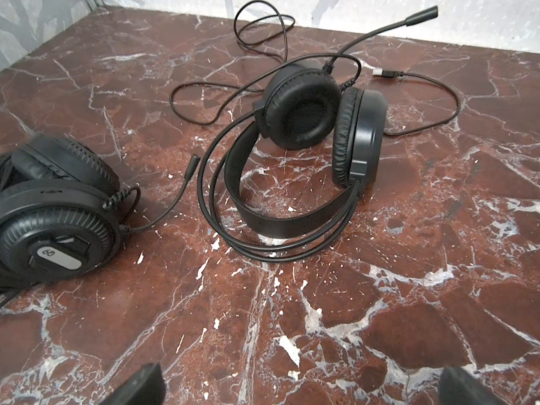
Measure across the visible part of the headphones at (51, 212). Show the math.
Actual size ≈ 13.9 cm
Endpoints: (34, 136), (67, 278)
Size in the image = √((67 − 34)² + (278 − 136)²) = 146 px
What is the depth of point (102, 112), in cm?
46.2
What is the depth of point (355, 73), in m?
0.48
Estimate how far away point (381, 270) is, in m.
0.29
